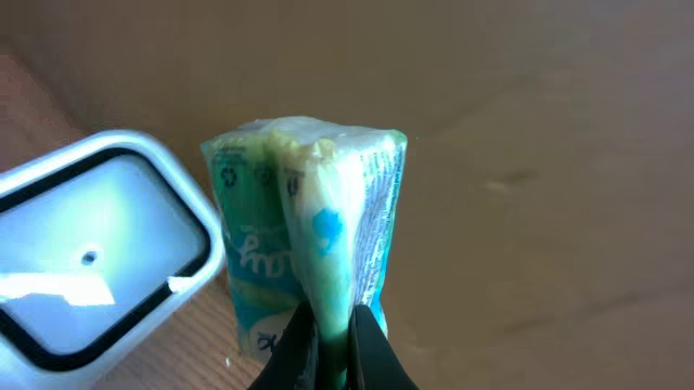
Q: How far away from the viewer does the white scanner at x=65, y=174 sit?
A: It's roughly 0.149 m from the lens.
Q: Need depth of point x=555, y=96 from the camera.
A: About 0.161 m.
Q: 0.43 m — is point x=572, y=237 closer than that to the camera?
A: Yes
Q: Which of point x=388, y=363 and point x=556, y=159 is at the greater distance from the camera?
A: Point x=556, y=159 is further.
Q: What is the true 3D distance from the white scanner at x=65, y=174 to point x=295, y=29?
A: Roughly 0.126 m in a straight line.
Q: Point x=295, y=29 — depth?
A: Roughly 0.183 m.
